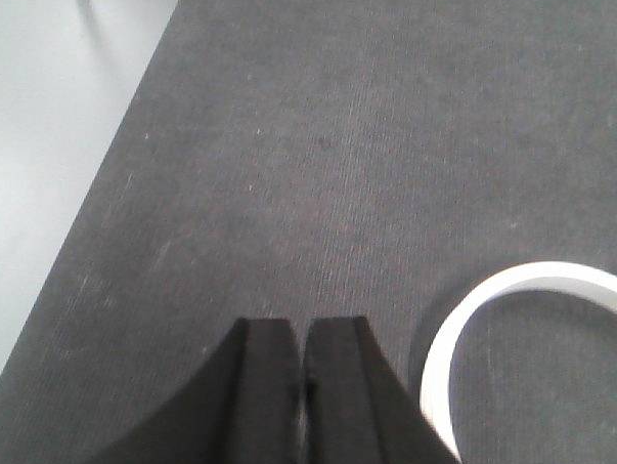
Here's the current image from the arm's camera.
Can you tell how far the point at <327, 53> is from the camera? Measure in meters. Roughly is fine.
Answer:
0.38 m
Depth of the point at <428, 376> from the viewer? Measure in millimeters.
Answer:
276 mm
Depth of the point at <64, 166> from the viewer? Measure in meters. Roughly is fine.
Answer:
1.16 m
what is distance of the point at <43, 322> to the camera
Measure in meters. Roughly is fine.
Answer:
0.28 m
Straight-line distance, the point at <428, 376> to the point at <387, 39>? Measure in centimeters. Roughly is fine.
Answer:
26 cm
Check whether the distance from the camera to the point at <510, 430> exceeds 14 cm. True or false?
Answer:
true
